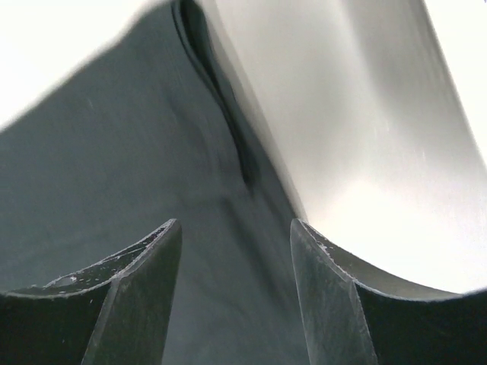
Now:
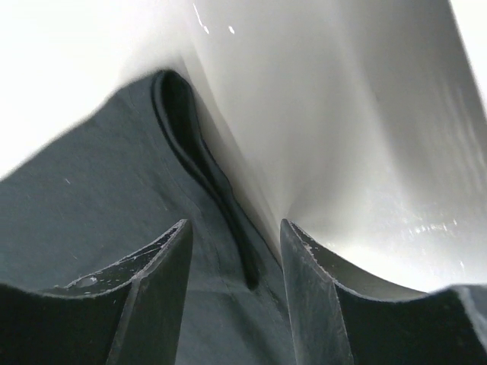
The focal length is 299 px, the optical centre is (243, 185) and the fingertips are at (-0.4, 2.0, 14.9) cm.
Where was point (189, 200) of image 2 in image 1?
[198, 113]
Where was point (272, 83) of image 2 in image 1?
out of view
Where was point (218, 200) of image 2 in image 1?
[223, 107]
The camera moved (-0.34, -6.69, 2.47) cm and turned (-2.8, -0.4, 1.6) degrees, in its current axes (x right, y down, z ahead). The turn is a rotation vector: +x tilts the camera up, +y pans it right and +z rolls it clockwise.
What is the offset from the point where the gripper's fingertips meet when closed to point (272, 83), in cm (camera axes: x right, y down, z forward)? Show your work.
In image 1: out of view, so can't triangulate
Estimated depth ≈ 13.3 cm
Right of the camera = (x − centre x) × depth / focal length = (272 − 243) × 13.3 / 299 = 1.3 cm
Down from the camera = (y − centre y) × depth / focal length = (83 − 185) × 13.3 / 299 = -4.5 cm
Offset = (right, down, depth) − fingertips = (1.3, -4.5, 13.3) − (-0.4, 2.0, 14.9) = (1.7, -6.5, -1.6) cm
Between the fingers? no
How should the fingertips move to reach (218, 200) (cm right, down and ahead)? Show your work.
In image 1: (223, 107)
Lens distortion: small
Corrected for the turn = (223, 107) rotated by (2.8, 0.4, -1.6) degrees = (222, 92)
Disparity in y = 92 − 200 = -108 px
Pixels from centre = 92 − 185 = -93 px
Depth = (focal length × move down − pixels from centre × move ahead) / disparity = (299 × (-6.69) − (-93) × 2.47) / (-108) = (-2000.31 − (-229.71)) / (-108) = -1770.6 / (-108) = 16.4 cm
Right of the camera = (x − centre x) × depth / focal length = (218 − 243) × 16.4 / 299 = -1.4 cm
Down from the camera = (y − centre y) × depth / focal length = (200 − 185) × 16.4 / 299 = 0.8 cm
Offset = (right, down, depth) − fingertips = (-1.4, 0.8, 16.4) − (-0.4, 2.0, 14.9) = (-1.0, -1.2, 1.5) cm
Between the fingers? no
